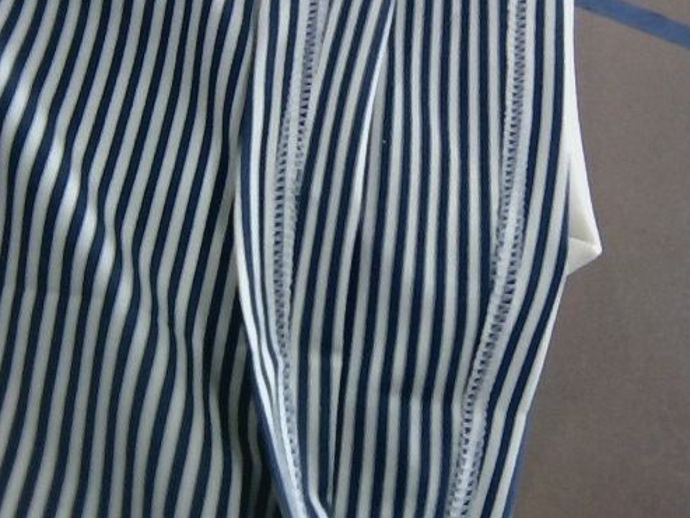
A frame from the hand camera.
Relative to the camera, is the surface at (455, 307) farther off than the surface at (678, 42)? -> No.
Depth estimate for the surface at (679, 52), please. I need it in cm. -> Its depth is about 24.2 centimetres.
What is the depth value of the surface at (573, 275), in cm? -> About 21.1 centimetres from the camera.
